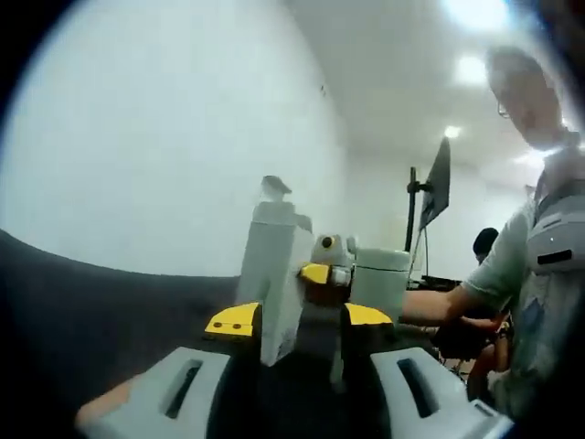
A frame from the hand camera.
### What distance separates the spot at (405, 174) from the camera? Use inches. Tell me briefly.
The spot at (405, 174) appears at a camera distance of 86.9 in.

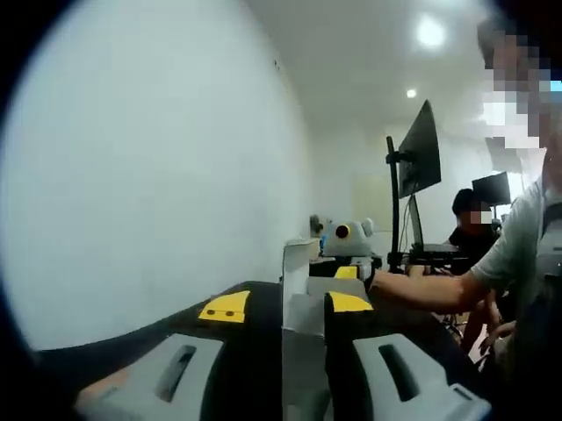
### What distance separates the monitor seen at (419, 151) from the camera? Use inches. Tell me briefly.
The monitor seen at (419, 151) appears at a camera distance of 25.2 in.

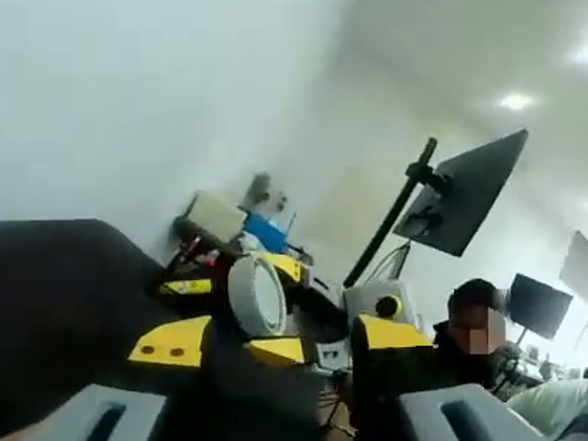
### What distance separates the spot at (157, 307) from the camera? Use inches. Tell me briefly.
The spot at (157, 307) appears at a camera distance of 21.0 in.

